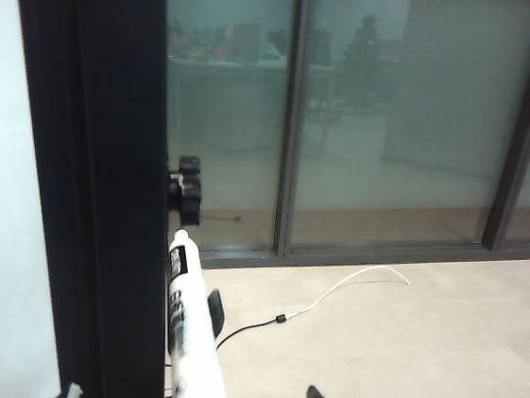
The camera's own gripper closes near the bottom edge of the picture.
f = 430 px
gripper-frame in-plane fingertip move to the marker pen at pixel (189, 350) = 0.5 centimeters left, 2.1 centimeters down
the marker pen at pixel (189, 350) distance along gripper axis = 3.1 centimeters
